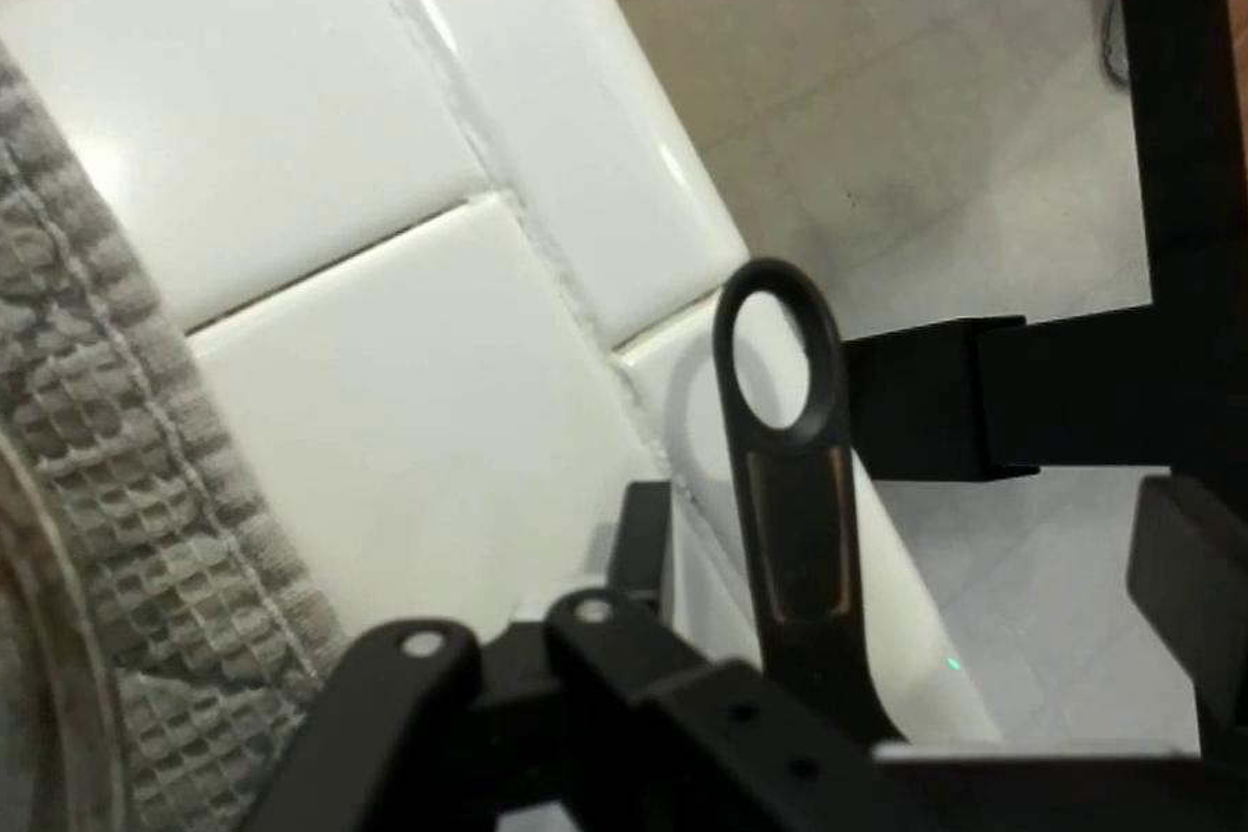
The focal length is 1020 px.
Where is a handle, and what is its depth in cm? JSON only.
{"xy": [788, 459], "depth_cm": 18.2}
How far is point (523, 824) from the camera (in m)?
0.178
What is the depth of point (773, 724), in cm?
9.1
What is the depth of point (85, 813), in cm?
14.3
